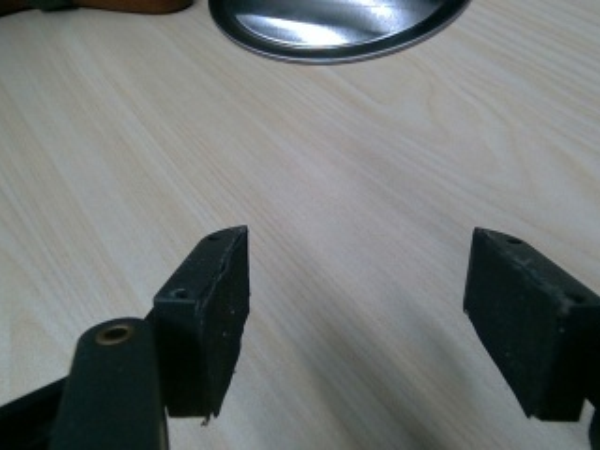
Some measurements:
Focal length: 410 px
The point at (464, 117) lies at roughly 0.164 m from the camera.
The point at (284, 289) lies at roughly 0.138 m from the camera.
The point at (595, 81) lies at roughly 0.164 m from the camera.
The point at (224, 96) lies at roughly 0.192 m from the camera.
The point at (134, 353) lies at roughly 0.060 m from the camera.
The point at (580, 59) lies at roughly 0.171 m from the camera.
